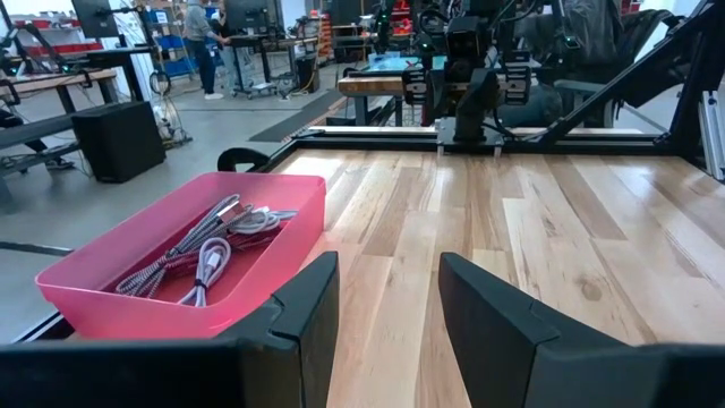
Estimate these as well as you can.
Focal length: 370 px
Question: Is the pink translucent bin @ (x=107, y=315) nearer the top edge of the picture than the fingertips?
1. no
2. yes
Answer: 1. no

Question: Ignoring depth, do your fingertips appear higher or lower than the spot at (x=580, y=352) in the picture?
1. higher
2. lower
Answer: 1. higher

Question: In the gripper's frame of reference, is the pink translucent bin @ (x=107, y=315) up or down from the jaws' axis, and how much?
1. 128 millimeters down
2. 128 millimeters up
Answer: 1. 128 millimeters down

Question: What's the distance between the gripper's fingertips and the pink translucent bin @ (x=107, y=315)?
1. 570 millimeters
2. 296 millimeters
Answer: 2. 296 millimeters

